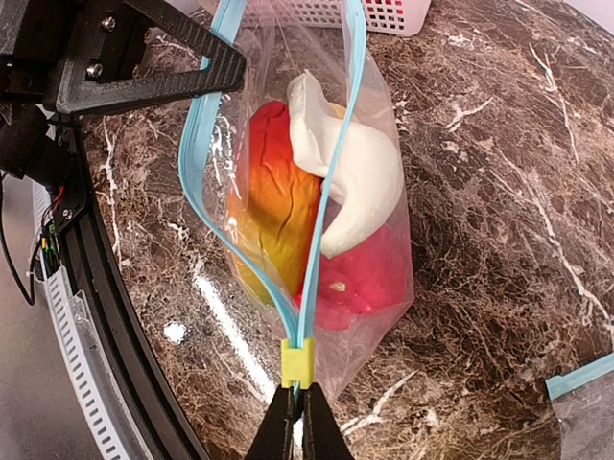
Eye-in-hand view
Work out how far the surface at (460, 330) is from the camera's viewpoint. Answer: Roughly 21.5 cm from the viewpoint.
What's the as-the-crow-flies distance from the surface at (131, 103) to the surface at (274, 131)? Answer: ~6.6 cm
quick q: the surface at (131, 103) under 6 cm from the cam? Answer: no
